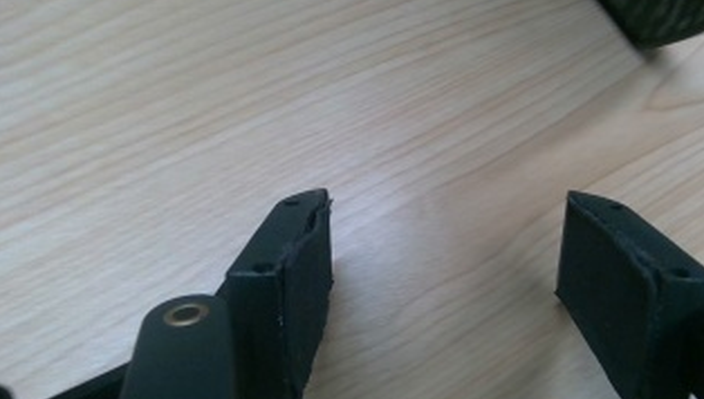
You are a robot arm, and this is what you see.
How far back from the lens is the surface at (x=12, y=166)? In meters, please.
Maybe 0.129 meters.

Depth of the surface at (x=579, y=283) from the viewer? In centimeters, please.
Maybe 8.3 centimeters.

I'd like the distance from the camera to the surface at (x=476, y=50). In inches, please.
About 5.8 inches.

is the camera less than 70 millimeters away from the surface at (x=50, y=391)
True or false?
false

